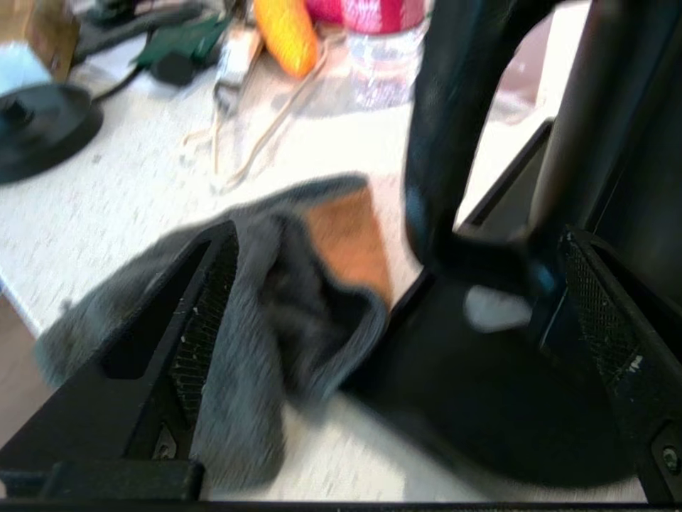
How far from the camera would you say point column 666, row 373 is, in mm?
Roughly 80 mm

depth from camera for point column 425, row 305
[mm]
Roughly 252 mm

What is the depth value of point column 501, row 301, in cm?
Roughly 22.3 cm

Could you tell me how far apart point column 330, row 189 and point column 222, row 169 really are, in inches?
Roughly 4.2 in

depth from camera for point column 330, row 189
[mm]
Roughly 296 mm

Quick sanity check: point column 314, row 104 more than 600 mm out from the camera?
No

